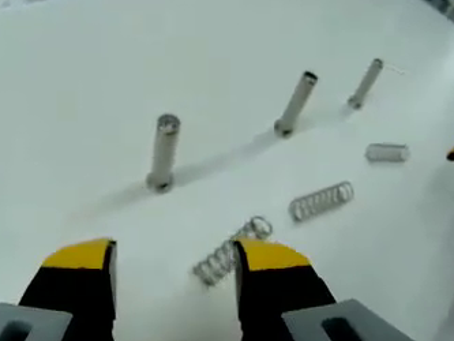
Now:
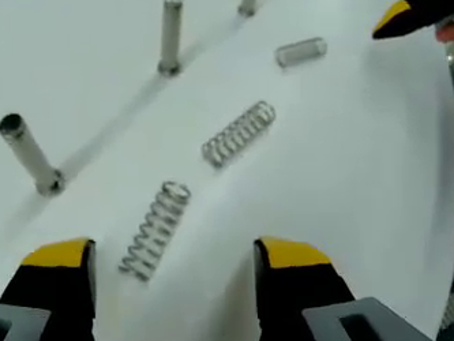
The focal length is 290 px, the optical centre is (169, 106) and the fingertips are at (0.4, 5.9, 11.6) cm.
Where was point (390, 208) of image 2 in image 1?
[408, 305]
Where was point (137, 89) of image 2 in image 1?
[252, 137]
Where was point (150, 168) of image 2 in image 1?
[246, 201]
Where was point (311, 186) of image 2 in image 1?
[358, 263]
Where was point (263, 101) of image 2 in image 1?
[348, 182]
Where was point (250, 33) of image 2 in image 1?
[353, 123]
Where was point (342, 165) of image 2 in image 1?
[387, 256]
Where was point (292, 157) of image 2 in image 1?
[353, 235]
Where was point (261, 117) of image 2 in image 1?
[341, 195]
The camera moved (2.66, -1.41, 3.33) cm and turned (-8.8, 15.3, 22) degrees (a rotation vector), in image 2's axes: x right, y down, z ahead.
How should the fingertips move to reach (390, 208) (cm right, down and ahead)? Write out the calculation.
Same point in image 1: (408, 305)
Lens distortion: too large to triangulate
Estimated depth ≈ 14.3 cm
Right of the camera ≈ 14.7 cm
Down from the camera ≈ 6.8 cm
Offset = (right, down, depth) - fingertips = (14.7, 6.8, 14.3) - (0.4, 5.9, 11.6) = (14.3, 0.9, 2.7) cm
Is that point where the fingertips would close? no
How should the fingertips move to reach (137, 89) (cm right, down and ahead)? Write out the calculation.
Same point in image 1: (252, 137)
Lens distortion: too large to triangulate
Estimated depth ≈ 19.7 cm
Right of the camera = (x - centre x) * depth / focal length = (137 - 169) * 19.7 / 290 = -2.2 cm
Down from the camera = (y - centre y) * depth / focal length = (89 - 106) * 19.7 / 290 = -1.2 cm
Offset = (right, down, depth) - fingertips = (-2.2, -1.2, 19.7) - (0.4, 5.9, 11.6) = (-2.6, -7.1, 8.1) cm
Is that point where the fingertips would close? no
